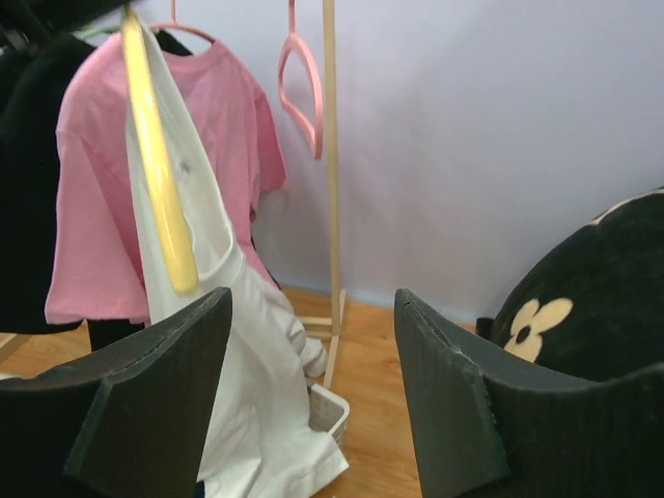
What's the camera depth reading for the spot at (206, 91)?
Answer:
roughly 58.1 centimeters
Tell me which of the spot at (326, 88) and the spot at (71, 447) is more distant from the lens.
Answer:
the spot at (326, 88)
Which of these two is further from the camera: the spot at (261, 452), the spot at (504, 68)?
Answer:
the spot at (504, 68)
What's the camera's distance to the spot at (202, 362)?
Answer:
roughly 11.7 centimeters
